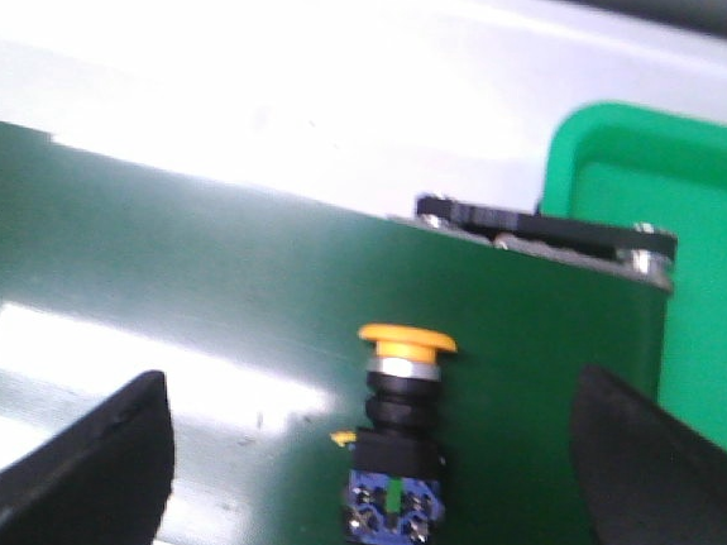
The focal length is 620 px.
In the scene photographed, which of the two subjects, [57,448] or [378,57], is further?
[378,57]

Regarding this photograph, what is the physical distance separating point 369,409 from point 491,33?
0.836ft

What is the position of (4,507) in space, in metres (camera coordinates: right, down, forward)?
(-0.041, 0.027, 0.073)

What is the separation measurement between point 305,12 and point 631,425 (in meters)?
0.349

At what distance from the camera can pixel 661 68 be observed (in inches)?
14.91

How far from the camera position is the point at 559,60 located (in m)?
0.379

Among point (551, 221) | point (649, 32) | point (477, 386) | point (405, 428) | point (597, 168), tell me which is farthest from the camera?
point (649, 32)

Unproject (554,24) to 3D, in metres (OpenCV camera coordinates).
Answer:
(0.120, -0.156, 0.385)

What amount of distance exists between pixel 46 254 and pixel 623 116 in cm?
29.5

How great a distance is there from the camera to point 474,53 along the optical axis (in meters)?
0.379

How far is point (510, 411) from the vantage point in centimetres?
26.2

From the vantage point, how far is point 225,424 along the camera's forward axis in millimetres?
258

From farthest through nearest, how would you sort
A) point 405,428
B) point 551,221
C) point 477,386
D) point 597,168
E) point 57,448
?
point 597,168 > point 551,221 > point 477,386 > point 405,428 > point 57,448

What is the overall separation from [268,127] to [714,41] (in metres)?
0.284

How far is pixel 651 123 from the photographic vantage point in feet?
1.103

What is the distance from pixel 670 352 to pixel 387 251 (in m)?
0.173

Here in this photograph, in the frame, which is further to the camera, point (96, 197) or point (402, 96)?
point (402, 96)

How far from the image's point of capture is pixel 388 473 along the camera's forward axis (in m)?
0.230

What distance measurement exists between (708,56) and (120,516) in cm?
41.7

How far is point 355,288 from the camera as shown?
0.272m

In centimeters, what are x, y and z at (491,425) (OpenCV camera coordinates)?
(5.3, 6.3, 26.0)

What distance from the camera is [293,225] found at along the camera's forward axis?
278 mm

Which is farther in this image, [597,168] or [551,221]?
[597,168]
